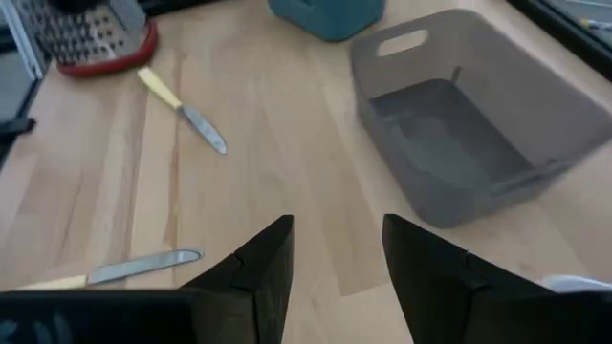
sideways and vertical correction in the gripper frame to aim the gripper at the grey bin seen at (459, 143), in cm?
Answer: 14.4cm right and 2.7cm down
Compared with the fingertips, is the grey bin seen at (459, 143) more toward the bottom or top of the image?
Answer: top
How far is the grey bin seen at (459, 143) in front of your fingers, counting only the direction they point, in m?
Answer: approximately 0.212m
